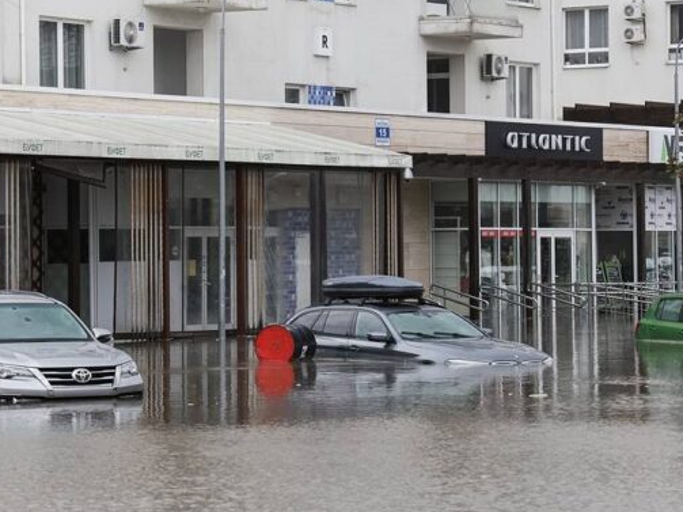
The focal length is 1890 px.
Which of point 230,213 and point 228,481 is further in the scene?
point 230,213

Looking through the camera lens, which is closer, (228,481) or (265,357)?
(228,481)

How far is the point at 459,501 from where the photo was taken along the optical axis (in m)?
13.1

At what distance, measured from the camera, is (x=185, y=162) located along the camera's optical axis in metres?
39.3

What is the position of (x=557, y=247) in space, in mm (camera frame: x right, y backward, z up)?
(6119, -53614, 231)

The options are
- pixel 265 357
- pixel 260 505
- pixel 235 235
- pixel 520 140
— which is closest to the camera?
pixel 260 505

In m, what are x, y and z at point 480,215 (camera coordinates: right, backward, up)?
(3.66, -49.95, 1.08)

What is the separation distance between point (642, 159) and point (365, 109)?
11.6 metres

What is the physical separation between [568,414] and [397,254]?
24.3 metres

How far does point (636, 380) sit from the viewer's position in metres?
25.5

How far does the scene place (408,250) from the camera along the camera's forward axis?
1965 inches

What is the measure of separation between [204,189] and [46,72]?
15.7ft

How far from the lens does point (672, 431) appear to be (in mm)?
18165

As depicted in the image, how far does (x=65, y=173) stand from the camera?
121 ft

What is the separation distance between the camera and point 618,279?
55339 mm

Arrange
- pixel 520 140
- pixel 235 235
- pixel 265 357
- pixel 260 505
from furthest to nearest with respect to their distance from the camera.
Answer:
pixel 520 140, pixel 235 235, pixel 265 357, pixel 260 505

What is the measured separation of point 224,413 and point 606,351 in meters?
14.6

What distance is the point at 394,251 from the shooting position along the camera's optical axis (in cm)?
4435

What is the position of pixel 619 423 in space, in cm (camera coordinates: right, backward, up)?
(281, -1910, -169)

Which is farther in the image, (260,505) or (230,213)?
(230,213)

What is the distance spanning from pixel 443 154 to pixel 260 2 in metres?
6.10

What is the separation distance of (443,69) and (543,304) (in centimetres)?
733

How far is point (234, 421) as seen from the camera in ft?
64.4
